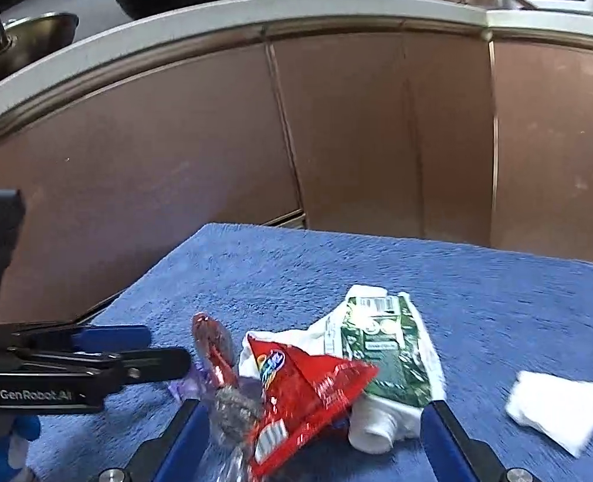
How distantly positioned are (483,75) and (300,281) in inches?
29.75

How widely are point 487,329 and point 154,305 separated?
0.348 meters

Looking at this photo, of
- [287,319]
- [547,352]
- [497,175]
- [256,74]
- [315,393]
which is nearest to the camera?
[315,393]

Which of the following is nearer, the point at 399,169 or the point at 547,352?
the point at 547,352

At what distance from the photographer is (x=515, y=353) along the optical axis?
223 millimetres

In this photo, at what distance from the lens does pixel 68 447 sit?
0.228 meters

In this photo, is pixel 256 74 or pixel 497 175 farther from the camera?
pixel 497 175

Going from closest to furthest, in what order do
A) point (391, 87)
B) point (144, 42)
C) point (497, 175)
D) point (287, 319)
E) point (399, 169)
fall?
1. point (287, 319)
2. point (144, 42)
3. point (391, 87)
4. point (399, 169)
5. point (497, 175)

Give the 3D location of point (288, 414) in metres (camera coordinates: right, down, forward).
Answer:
(-0.005, 0.088, 0.169)

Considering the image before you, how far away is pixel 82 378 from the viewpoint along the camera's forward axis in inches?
4.81

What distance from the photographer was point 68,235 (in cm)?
45.3

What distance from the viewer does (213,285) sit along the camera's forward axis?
1.322 feet

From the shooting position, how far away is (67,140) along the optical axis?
16.29 inches

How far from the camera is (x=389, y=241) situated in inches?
15.71

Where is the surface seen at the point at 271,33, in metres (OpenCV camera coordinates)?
(-0.043, -0.331, 0.503)

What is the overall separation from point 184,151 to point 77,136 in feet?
0.532

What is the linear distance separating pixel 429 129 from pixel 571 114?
347 millimetres

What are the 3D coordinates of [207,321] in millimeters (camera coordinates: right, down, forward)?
(-60, 52, 233)

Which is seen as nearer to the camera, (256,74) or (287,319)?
(287,319)

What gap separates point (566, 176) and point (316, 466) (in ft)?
2.782

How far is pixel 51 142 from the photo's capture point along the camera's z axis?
1.315 ft

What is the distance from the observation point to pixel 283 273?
15.36 inches

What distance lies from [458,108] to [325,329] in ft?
2.318
